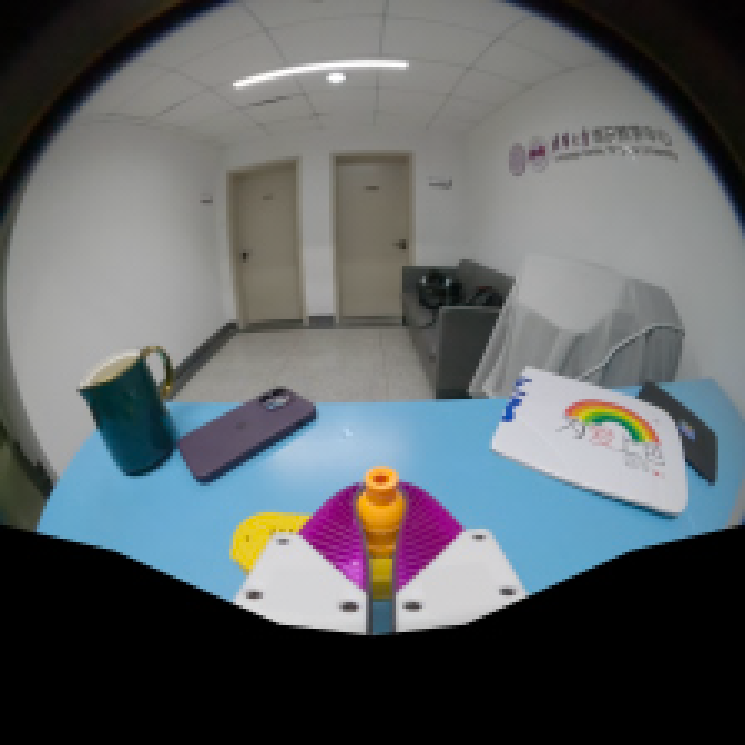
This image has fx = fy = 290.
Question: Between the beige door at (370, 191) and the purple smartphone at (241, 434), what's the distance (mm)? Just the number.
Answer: 3458

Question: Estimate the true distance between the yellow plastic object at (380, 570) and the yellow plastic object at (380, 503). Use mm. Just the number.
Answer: 64

